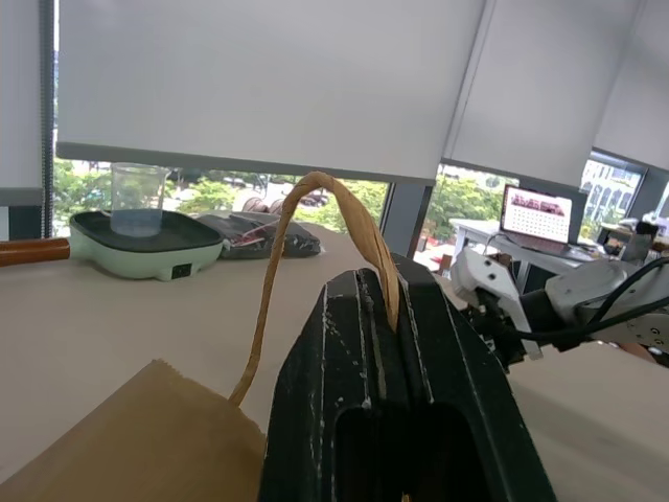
The distance from the surface at 32,43 to the surface at 395,361 is 78.4 cm.
Along the optical axis, the surface at 250,201 lies beyond the surface at 395,361 by 106.2 cm.
Along the camera's viewing axis, the surface at 391,283 is 7.4 cm out.
From the look of it, the surface at 469,16 is 132.7 cm from the camera.
